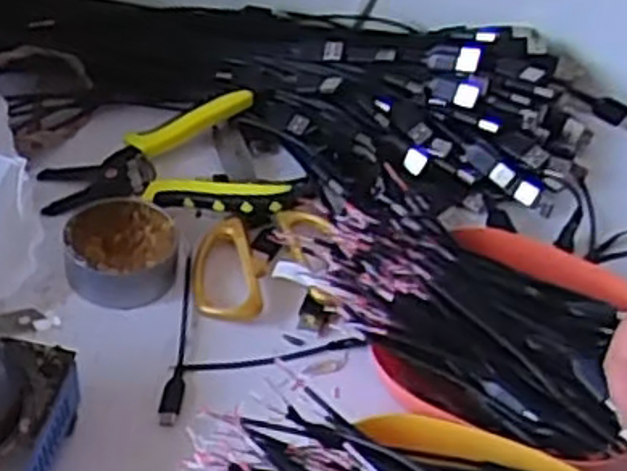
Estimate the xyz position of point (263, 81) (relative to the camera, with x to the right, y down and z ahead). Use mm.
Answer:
(-34, -103, 634)

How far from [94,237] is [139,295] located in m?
0.049

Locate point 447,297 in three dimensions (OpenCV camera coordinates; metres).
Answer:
(0.064, 0.031, 0.460)

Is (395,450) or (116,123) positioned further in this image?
(116,123)

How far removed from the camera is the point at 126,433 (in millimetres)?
441

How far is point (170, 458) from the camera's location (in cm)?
43.4

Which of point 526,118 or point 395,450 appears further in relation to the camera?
point 526,118

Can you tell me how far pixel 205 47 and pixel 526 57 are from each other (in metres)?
0.217

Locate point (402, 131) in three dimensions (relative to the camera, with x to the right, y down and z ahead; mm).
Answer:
(55, -65, 605)

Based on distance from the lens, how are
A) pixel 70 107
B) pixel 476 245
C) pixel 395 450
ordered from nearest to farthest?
pixel 395 450, pixel 476 245, pixel 70 107

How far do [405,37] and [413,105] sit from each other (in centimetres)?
7.3

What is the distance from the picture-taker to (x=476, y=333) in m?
0.453

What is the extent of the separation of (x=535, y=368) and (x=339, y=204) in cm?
18.3

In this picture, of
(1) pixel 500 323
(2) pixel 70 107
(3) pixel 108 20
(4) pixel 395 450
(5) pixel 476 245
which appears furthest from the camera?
(3) pixel 108 20

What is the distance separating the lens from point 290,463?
0.386 meters

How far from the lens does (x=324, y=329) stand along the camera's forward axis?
1.658ft

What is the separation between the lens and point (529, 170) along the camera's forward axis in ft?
1.983

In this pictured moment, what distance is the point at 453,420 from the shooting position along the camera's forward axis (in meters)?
0.435

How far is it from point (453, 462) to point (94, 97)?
351mm

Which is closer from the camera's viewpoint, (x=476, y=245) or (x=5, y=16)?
(x=476, y=245)

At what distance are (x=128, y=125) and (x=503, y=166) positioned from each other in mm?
246

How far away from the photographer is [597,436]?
43.3 cm

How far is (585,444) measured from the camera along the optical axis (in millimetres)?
433
